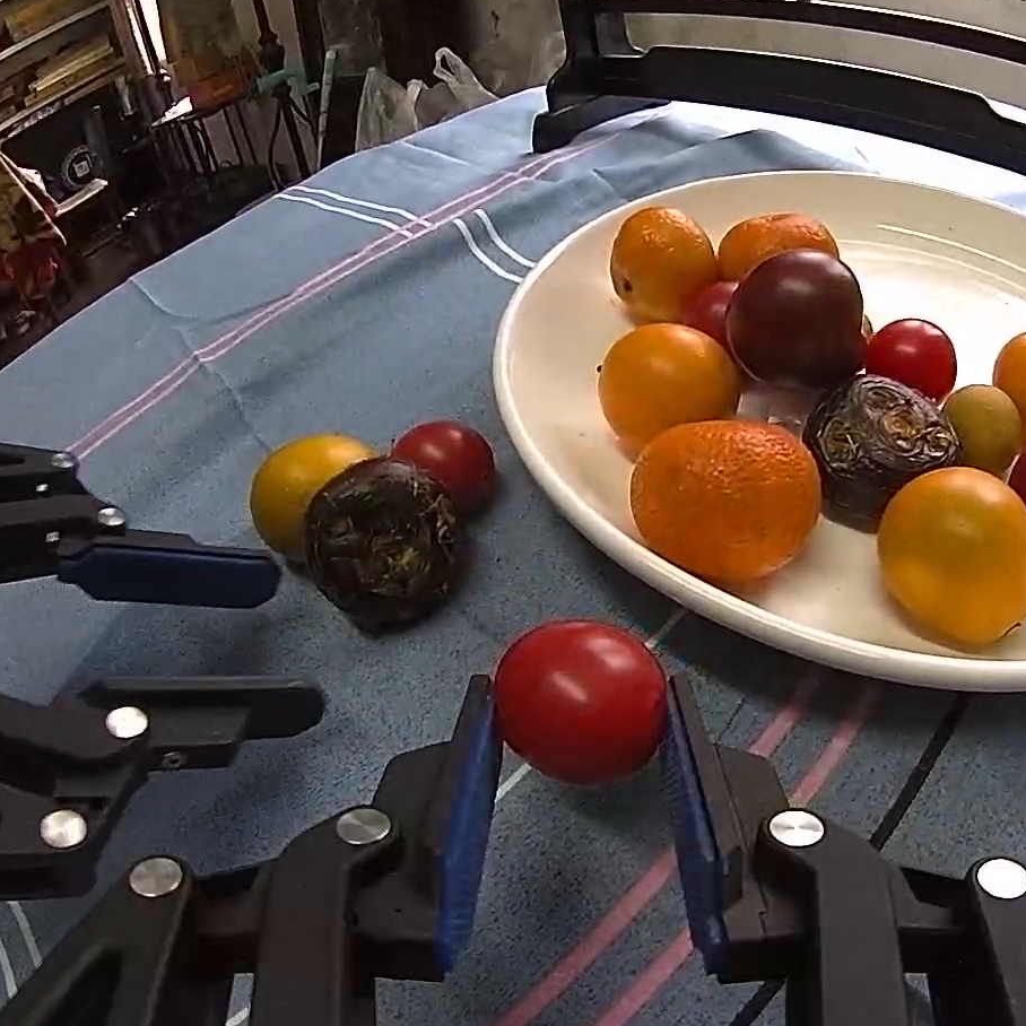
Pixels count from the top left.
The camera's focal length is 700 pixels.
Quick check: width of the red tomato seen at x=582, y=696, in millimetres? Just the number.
29

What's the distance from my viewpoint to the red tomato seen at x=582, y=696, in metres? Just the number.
0.107

